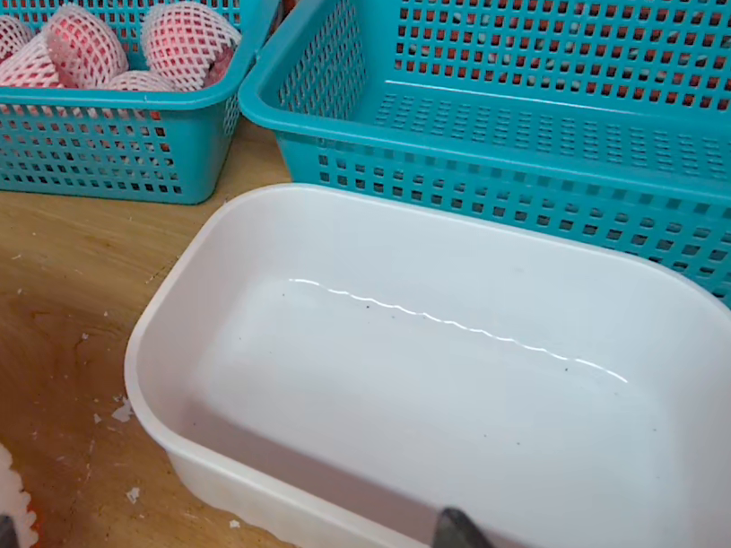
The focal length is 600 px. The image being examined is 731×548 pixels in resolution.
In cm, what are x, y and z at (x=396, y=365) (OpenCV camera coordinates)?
(1.3, 4.4, 34.3)

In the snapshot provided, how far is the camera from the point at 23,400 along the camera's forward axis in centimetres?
30.8

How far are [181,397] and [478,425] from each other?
0.147 m

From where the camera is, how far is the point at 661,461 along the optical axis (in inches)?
12.53

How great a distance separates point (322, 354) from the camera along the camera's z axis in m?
0.344

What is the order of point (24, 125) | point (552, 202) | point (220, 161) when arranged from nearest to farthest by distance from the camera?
point (552, 202) < point (24, 125) < point (220, 161)

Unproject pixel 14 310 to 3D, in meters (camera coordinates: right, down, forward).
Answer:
(-0.222, 0.024, 0.349)

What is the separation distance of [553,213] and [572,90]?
0.228 meters

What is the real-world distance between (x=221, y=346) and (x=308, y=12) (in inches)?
8.86

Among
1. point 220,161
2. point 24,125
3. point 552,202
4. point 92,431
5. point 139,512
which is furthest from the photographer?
point 220,161

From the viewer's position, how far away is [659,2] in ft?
1.544

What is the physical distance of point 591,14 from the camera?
1.594ft

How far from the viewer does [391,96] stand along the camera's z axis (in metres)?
0.532

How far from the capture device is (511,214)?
342mm

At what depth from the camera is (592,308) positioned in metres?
0.333

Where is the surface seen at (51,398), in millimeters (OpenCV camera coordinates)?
(-173, 65, 311)

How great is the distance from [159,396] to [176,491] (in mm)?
49

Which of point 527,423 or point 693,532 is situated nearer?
point 693,532

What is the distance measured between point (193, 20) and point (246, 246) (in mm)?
230

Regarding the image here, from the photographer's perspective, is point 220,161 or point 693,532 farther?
point 220,161

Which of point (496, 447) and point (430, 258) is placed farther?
point (430, 258)

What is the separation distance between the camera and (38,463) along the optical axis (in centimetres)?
28.6

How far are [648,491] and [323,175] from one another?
0.679 feet
